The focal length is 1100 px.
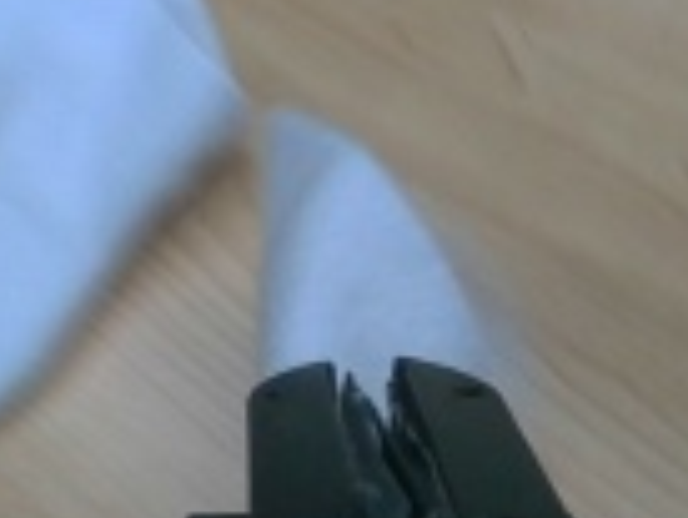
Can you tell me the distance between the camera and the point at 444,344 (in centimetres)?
19.6

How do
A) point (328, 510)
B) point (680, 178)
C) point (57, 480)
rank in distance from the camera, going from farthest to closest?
point (680, 178) > point (57, 480) > point (328, 510)

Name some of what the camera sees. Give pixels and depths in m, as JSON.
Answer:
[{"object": "thin white sheet", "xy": [349, 253], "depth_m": 0.203}]

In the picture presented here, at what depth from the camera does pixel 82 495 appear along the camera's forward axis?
0.189 metres

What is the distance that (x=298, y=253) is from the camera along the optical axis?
0.205 m

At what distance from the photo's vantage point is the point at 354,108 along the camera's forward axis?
0.233m

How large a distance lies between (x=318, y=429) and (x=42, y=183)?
0.444ft

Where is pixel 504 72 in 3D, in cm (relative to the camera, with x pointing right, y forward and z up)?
(3.3, 23.5, 3.8)

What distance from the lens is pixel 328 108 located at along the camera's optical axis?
23.4 cm

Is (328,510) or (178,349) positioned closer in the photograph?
(328,510)

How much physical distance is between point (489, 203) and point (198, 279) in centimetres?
5.8

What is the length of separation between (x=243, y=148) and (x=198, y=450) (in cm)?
6.8

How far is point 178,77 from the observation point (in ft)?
0.711

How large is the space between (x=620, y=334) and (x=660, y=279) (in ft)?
0.046

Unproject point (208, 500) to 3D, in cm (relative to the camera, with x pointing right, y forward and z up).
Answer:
(-2.4, 18.6, -4.2)

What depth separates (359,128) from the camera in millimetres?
230

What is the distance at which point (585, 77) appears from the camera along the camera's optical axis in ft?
0.760
